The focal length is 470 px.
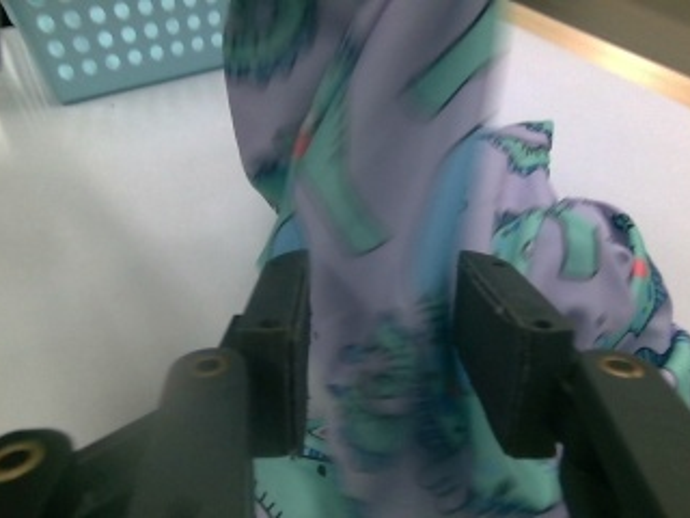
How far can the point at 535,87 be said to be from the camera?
0.359 m

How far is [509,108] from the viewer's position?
33.8 cm

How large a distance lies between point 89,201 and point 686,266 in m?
0.318

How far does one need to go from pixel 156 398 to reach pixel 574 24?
1667 mm

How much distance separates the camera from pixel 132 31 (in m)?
0.306

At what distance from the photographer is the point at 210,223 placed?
248 mm

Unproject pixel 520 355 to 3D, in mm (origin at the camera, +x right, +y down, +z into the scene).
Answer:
(27, 15, 72)

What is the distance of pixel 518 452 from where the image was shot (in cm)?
7.6

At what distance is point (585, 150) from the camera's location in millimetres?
306

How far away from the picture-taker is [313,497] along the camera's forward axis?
0.152m

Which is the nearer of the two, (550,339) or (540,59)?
(550,339)

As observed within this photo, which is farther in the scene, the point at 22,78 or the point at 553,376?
the point at 22,78

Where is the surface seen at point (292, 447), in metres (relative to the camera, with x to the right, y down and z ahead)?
(-0.008, 0.030, 0.074)

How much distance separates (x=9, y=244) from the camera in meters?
0.233

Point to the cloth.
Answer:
[361, 130]

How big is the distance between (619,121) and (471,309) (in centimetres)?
31.3

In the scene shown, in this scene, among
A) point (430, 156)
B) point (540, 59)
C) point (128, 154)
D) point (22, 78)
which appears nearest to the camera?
point (430, 156)

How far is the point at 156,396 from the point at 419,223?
0.136m
